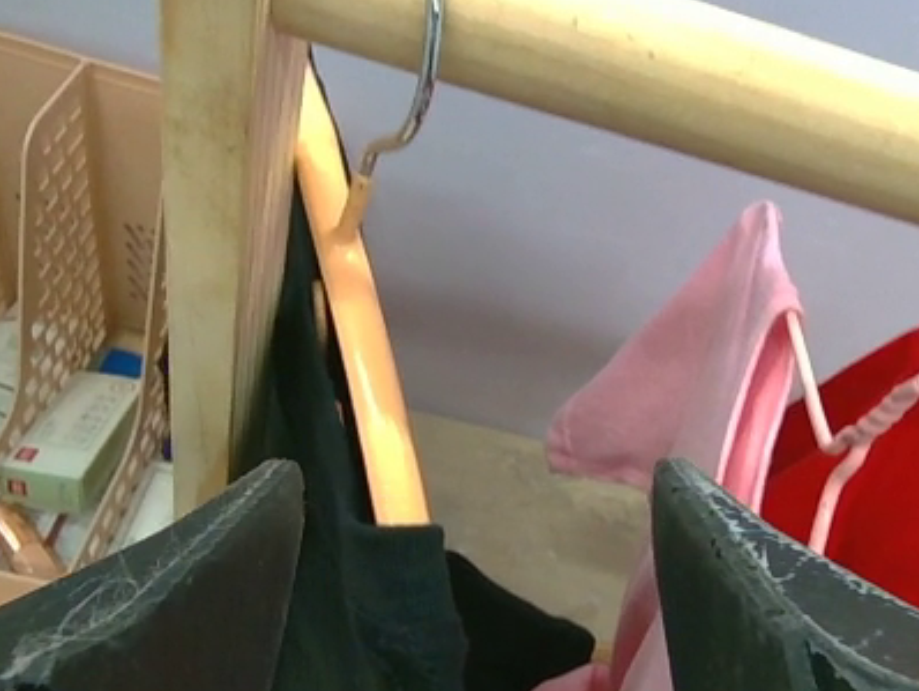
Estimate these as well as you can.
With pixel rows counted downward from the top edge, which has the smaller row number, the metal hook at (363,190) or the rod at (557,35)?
The rod.
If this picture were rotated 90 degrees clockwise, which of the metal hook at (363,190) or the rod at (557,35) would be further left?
The metal hook.
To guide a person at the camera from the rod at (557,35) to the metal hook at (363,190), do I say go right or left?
Left.
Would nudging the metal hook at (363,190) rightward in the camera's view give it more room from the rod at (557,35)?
No.
